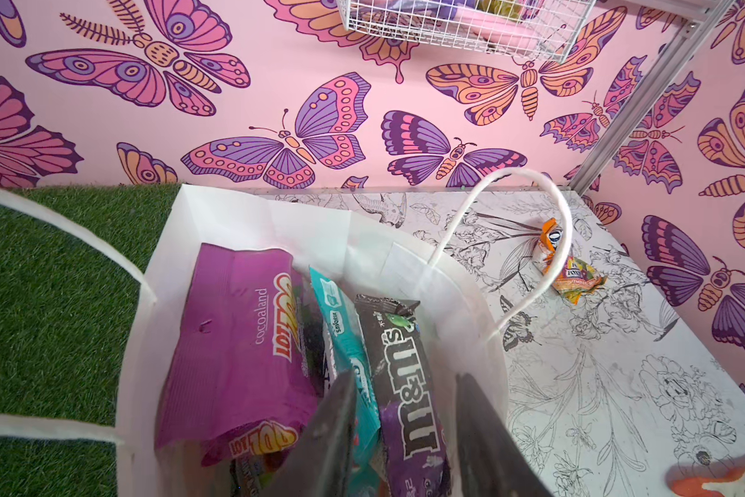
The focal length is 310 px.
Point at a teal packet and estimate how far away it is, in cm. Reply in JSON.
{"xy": [337, 308], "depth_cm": 24.1}
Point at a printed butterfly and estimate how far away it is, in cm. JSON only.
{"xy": [331, 116], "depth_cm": 53.5}
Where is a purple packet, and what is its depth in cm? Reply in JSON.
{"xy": [238, 401], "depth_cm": 16.5}
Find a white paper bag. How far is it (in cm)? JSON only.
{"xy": [380, 262], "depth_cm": 24.9}
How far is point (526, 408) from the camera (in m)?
0.420
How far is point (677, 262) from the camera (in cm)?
65.7
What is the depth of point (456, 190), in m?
0.711
